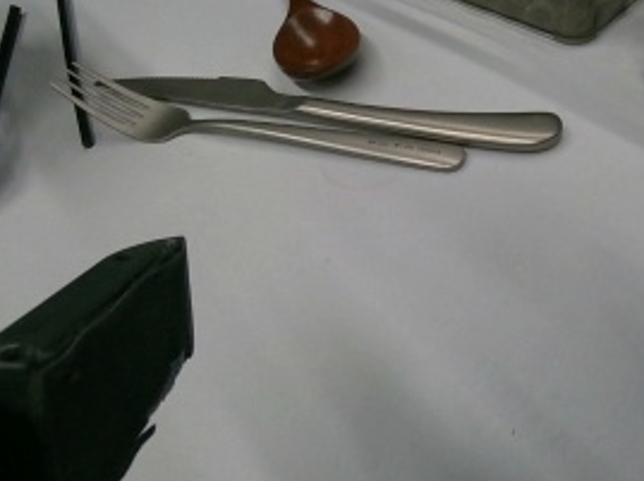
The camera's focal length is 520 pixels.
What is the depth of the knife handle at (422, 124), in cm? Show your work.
Physical size ≈ 10.4 cm
Edge pixels: (304, 118), (558, 133)
Apparent size = √((558 - 304)² + (133 - 118)²) = 254 px
Depth = focal length × physical size / apparent size = 520 × 10.4 / 254 = 21.3 cm
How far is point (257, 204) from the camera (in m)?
0.202
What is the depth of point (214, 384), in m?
0.159
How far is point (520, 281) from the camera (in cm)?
16.1
